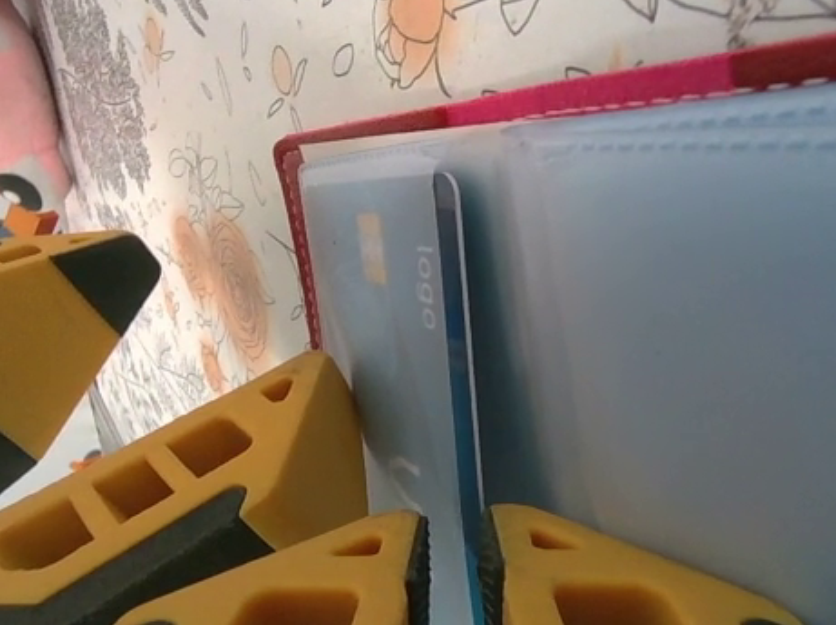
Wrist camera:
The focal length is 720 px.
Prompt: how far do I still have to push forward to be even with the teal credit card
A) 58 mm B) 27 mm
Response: B) 27 mm

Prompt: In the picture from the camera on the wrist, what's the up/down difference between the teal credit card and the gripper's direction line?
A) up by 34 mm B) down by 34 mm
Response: A) up by 34 mm

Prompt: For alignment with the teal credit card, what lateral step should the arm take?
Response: Left by 10 mm.

